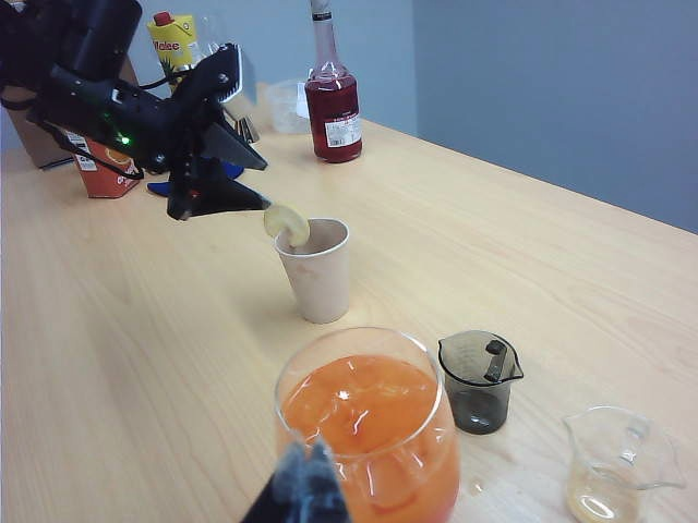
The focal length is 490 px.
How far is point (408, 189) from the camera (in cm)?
76.8
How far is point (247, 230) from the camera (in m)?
0.713
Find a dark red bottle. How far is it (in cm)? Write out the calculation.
Location: (331, 86)
Opposite edges: (307, 82), (355, 78)
Apparent span = sqrt((355 - 307)^2 + (82 - 78)^2) = 48 px
Real span: about 8.0 cm
Depth = focal length * real span / apparent span = 490 * 8.0 / 48 = 81.7 cm
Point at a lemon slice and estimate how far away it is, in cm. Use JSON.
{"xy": [281, 217], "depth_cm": 50.6}
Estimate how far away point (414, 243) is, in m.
0.635
